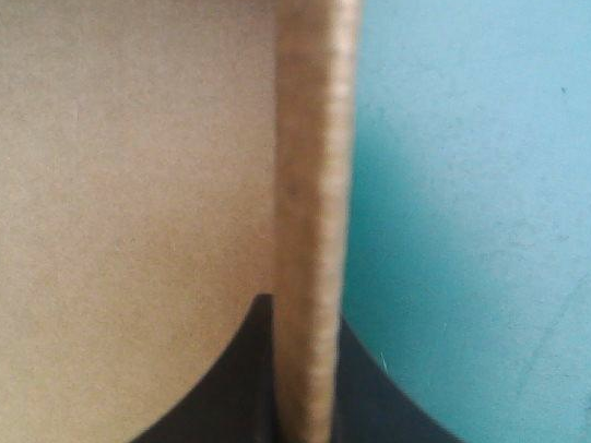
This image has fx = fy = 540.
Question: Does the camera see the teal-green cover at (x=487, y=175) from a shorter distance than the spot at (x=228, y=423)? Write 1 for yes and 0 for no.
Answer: 0

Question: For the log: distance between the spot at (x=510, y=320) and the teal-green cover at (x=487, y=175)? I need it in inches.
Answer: about 2.8 in

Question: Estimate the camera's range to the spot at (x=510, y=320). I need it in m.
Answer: about 0.263 m

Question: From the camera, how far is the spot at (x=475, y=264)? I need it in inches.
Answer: about 10.5 in

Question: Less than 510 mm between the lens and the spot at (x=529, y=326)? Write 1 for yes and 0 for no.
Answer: 1

